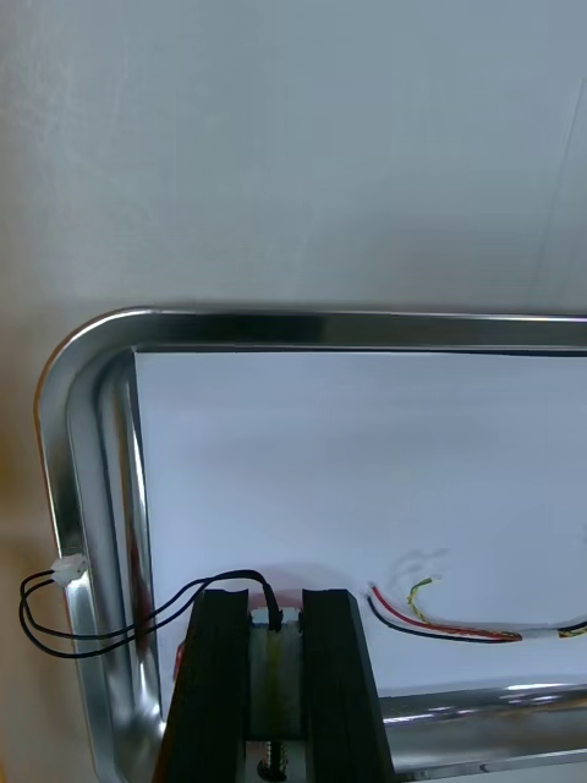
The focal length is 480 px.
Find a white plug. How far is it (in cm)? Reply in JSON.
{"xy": [64, 571], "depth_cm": 17.6}
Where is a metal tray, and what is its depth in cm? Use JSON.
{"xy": [86, 409], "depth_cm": 16.3}
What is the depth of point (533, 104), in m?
0.164
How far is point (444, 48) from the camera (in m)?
0.154
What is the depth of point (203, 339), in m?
0.150
